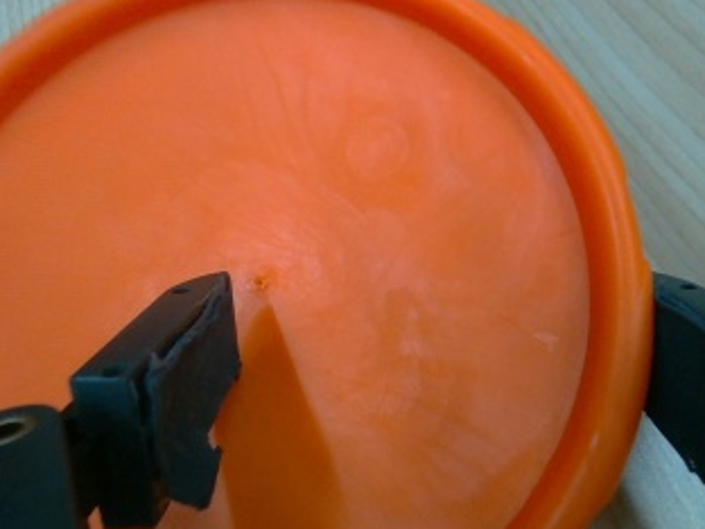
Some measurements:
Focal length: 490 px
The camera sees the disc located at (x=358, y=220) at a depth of 10 cm.
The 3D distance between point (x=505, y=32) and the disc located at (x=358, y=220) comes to 5 cm.
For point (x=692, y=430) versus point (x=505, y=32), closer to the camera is point (x=692, y=430).
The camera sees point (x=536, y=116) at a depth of 10 cm.
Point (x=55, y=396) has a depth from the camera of 9 cm.
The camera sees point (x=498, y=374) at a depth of 8 cm.
